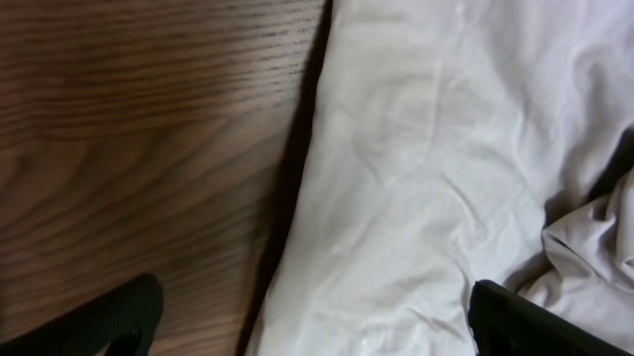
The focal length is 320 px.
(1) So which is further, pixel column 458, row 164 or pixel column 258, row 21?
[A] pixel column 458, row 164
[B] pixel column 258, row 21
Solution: [A]
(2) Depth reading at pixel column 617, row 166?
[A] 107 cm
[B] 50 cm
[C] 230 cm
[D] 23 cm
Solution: [D]
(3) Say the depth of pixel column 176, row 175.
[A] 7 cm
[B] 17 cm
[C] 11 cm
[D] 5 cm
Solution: [B]
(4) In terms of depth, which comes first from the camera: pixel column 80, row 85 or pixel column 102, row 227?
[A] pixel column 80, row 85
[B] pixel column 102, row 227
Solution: [A]
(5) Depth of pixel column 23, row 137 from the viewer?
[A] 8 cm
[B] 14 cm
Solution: [B]
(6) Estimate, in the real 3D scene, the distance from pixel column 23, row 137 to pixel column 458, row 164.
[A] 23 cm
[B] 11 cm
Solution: [A]
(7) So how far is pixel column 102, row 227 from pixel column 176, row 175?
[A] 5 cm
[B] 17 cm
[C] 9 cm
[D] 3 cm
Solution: [A]
